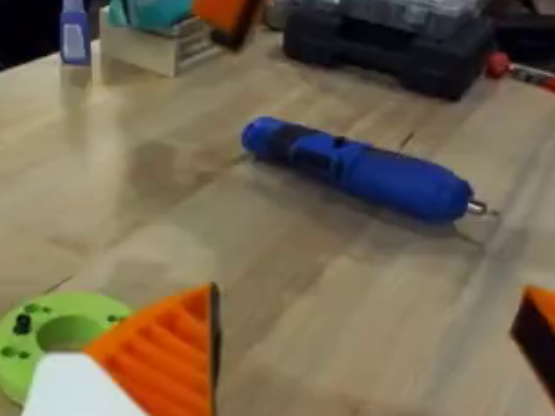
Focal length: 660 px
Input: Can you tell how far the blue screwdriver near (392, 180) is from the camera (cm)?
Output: About 53.8 centimeters.
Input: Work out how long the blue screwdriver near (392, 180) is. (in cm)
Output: It measures roughly 22.0 centimeters.
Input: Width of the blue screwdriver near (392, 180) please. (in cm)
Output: 4.2 centimeters or so.
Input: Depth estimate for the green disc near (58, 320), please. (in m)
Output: The green disc near (58, 320) sits about 0.399 meters away.
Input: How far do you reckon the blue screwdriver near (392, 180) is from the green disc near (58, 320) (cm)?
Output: About 29.7 centimeters, straight-line.
